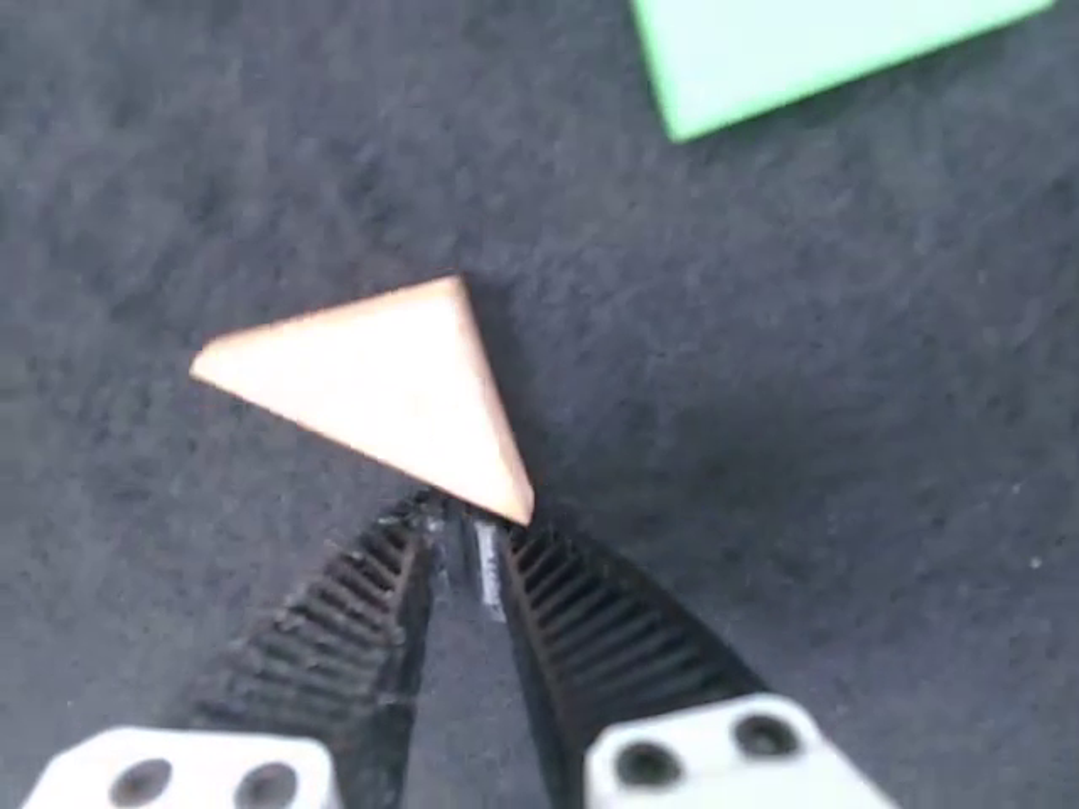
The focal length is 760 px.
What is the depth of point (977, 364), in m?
0.094
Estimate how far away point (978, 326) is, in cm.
9.2
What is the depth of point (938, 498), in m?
0.104
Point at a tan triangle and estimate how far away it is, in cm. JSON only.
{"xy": [380, 388], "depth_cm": 9.4}
